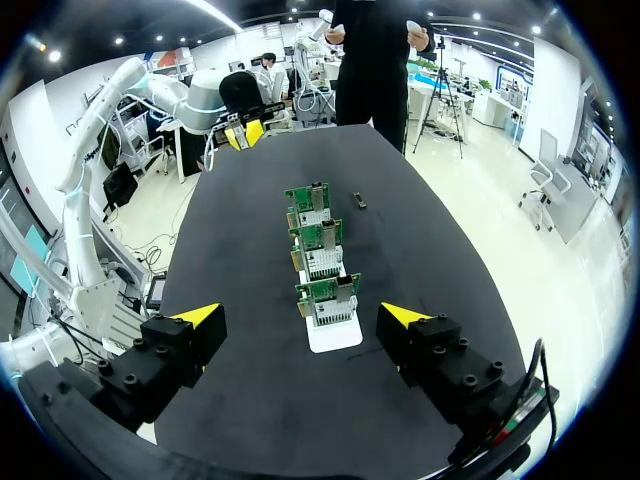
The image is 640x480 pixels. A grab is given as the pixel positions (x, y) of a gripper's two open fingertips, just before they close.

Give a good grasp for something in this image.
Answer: [[292, 294], [364, 298]]

